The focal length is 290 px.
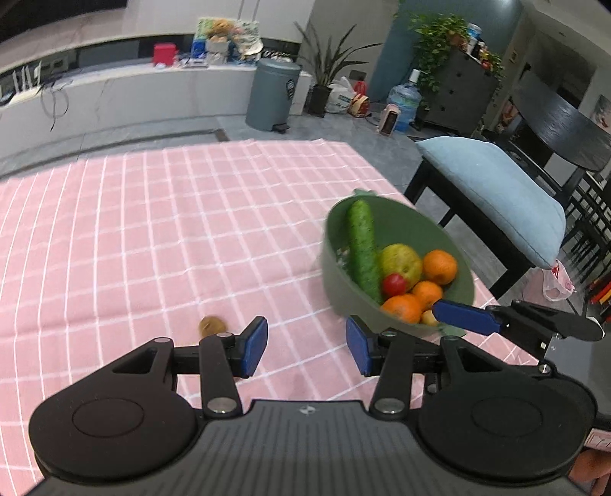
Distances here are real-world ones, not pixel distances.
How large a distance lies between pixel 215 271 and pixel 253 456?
283mm

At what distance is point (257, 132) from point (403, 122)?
50.94 inches

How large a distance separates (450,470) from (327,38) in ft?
7.289

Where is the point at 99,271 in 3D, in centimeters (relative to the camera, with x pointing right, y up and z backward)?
(-23.8, -1.7, -26.2)

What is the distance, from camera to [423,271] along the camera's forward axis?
1.076ft

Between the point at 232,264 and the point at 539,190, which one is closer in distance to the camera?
the point at 232,264

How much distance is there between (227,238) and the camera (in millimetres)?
348

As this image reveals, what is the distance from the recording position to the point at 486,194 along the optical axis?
517 mm

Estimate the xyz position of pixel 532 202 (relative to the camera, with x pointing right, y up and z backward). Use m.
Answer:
(0.545, 0.132, -0.519)

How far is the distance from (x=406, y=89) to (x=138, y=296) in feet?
7.791

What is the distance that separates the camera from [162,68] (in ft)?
3.718

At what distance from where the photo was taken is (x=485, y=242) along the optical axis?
0.585 m

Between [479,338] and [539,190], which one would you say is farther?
[539,190]

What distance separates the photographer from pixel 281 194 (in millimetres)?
436

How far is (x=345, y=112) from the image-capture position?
2.053 meters

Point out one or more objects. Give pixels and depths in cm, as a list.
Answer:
- small red tomato [393,284]: 29.0 cm
- blue cushion [492,191]: 51.3 cm
- pink checked tablecloth [152,237]: 31.6 cm
- cucumber [362,248]: 31.5 cm
- yellow-green pear [403,260]: 31.3 cm

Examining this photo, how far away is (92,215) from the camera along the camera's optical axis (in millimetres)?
309

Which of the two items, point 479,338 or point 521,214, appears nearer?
point 479,338
